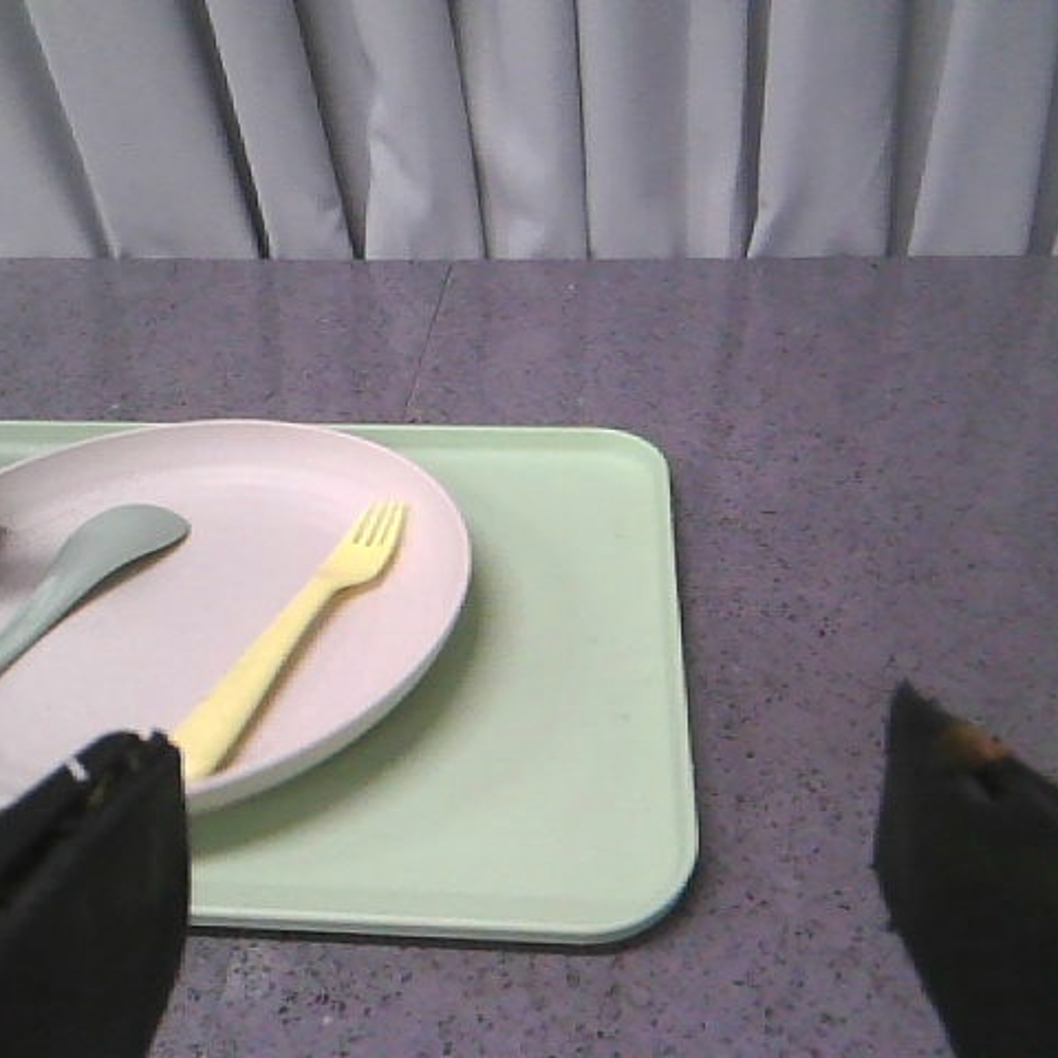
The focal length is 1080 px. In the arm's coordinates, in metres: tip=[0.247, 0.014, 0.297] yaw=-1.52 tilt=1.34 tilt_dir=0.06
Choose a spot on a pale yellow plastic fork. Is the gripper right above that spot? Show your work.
Pale yellow plastic fork: at (292, 635)
Spot straight below the gripper: below the picture
Error right in the picture ≈ -0.095 m
Error up in the picture ≈ 0.233 m
Picture right, in the arm's axes = (cos(yaw), sin(yaw)) = (cos(-1.52), sin(-1.52)) = (0.051, -0.999)
Picture up, in the arm's axes = (-sin(yaw), cos(yaw)) = (0.999, 0.051)
Move = error right · picture right + error up · picture up = -0.095 · (0.051, -0.999) + 0.233 · (0.999, 0.051) = (0.228, 0.107) m
New position = tip + move = (0.247, 0.014) + (0.228, 0.107) = (0.475, 0.121) m
Distance to move = √(0.228² + 0.107²) = 0.252 m
Lined up (within 0.02 m)? 0.252 ≥ 0.02, so no
